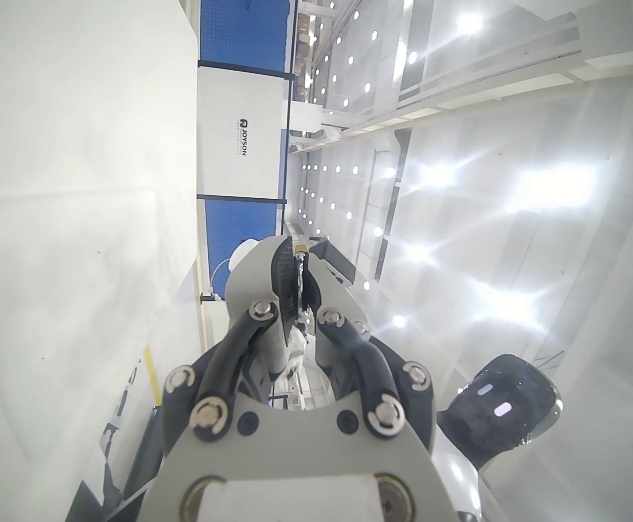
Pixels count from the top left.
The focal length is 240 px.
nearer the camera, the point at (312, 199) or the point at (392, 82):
The point at (392, 82).
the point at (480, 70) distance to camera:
3.94 meters.
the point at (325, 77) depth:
7.53 meters.
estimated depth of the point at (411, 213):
5.95 meters.
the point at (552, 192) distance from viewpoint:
4.00 meters.
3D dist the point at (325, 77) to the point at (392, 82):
3.07 meters.
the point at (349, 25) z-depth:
6.40 meters.
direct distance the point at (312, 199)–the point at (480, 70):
5.96 meters.
